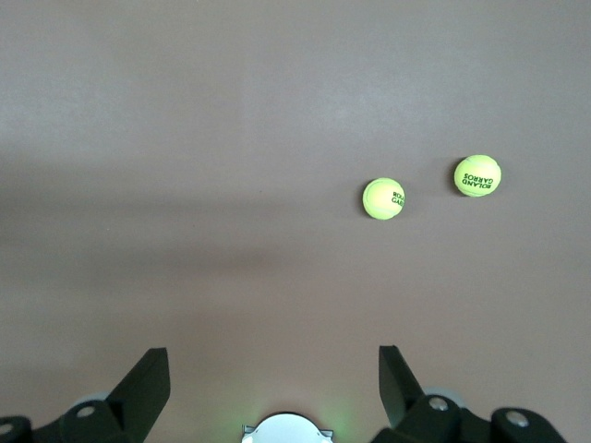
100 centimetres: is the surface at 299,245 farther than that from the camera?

No

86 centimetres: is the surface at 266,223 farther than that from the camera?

No

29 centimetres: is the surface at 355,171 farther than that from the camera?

Yes

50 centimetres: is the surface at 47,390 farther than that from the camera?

Yes

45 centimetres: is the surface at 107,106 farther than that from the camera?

Yes

